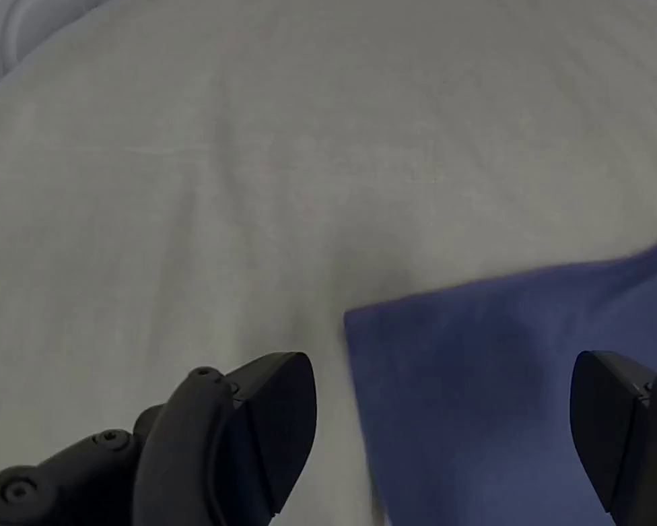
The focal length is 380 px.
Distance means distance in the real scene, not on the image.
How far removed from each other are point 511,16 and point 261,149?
38.3 centimetres

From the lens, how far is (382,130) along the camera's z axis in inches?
10.17

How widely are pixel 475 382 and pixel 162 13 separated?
621 mm

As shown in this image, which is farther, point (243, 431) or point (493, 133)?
point (493, 133)

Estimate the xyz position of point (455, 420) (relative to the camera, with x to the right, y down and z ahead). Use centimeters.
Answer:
(4.8, 6.7, 14.7)

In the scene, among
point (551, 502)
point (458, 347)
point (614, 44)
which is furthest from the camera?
point (614, 44)

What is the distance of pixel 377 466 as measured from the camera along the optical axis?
0.14m

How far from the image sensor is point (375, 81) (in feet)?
0.98

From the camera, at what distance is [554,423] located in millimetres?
136

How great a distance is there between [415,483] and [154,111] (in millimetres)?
333

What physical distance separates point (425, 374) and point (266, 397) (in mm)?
85

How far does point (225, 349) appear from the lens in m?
0.18

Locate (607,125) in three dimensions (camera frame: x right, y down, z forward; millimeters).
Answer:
(224, -107, 237)

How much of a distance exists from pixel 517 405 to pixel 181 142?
0.913ft

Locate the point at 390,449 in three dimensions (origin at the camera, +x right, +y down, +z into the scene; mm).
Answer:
(20, 77, 146)

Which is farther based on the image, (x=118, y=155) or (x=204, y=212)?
(x=118, y=155)

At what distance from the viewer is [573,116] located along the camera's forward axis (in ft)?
0.81

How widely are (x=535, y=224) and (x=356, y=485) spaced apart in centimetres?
16.7

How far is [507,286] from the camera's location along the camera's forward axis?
6.79 inches

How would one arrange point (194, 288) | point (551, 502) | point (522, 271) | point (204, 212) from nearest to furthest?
1. point (551, 502)
2. point (522, 271)
3. point (194, 288)
4. point (204, 212)

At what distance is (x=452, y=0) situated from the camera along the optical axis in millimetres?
420

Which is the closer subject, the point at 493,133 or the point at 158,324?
the point at 158,324

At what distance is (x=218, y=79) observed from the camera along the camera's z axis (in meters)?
0.33
